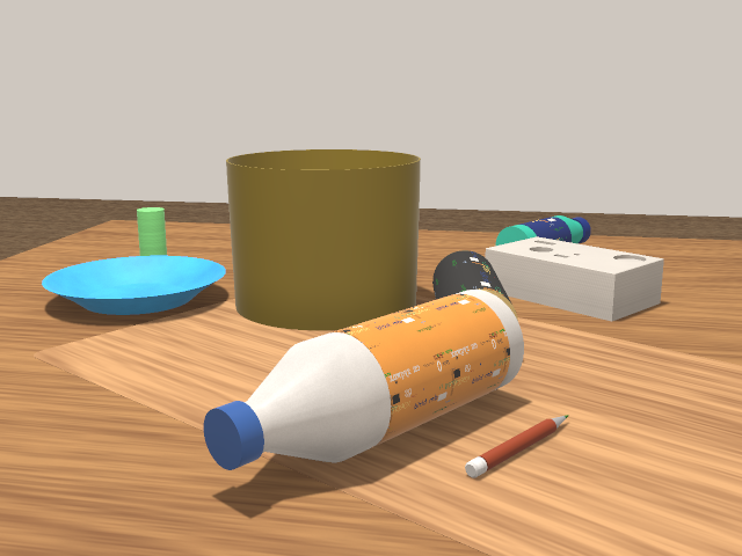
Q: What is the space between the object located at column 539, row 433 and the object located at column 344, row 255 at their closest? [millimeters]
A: about 219 mm
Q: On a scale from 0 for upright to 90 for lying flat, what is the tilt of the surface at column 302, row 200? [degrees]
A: about 1°
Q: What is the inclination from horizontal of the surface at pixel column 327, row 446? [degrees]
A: about 62°
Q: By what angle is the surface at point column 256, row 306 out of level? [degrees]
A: about 89°
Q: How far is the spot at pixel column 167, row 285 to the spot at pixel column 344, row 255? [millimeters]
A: about 220 mm
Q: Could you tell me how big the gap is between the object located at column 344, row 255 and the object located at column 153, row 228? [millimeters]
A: about 118 mm
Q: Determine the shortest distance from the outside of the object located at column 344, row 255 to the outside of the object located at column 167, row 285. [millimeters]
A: about 12 mm
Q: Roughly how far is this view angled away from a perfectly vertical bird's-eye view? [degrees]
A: about 76°
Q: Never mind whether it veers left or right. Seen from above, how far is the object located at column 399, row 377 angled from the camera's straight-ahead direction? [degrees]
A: about 44°
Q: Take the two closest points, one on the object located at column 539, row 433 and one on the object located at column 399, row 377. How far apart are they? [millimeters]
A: about 39 mm
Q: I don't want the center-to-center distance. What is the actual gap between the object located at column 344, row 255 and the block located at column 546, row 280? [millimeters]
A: about 71 mm
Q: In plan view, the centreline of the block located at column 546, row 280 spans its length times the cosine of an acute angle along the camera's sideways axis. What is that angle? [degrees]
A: about 47°
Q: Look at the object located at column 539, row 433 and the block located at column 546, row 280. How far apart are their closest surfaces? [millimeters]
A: about 215 mm
